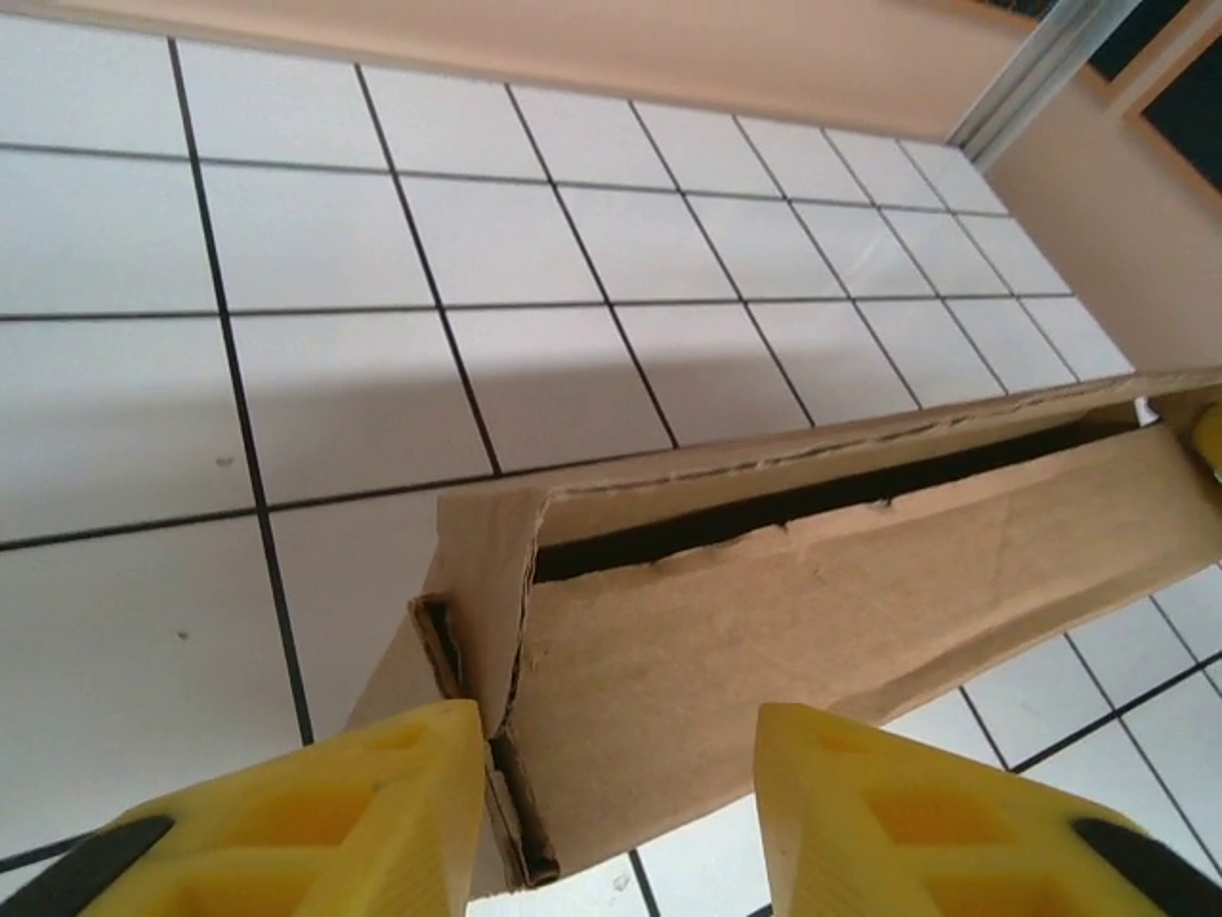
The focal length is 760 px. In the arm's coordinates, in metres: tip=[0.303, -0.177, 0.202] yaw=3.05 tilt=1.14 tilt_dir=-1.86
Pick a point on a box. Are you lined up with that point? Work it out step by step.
Box: pixel (821, 574)
Where the gripper would land, going straight down: (532, 798)
Gap right in the picture ≈ 0.065 m
Gap up in the picture ≈ 0.054 m
Picture right, in the arm's axes = (cos(yaw), sin(yaw)) = (cos(3.05), sin(3.05)) = (-0.996, 0.091)
Picture up, in the arm's axes = (-sin(yaw), cos(yaw)) = (-0.091, -0.996)
Move = gap right × picture right + gap up × picture up = 0.065 × (-0.996, 0.091) + 0.054 × (-0.091, -0.996) = (-0.070, -0.048) m
New position = tip + move = (0.303, -0.177) + (-0.070, -0.048) = (0.233, -0.225) m
Distance to move = √((-0.070)² + (-0.048)²) = 0.085 m
Lined up (within 0.02 m)? 0.085 ≥ 0.02, so no
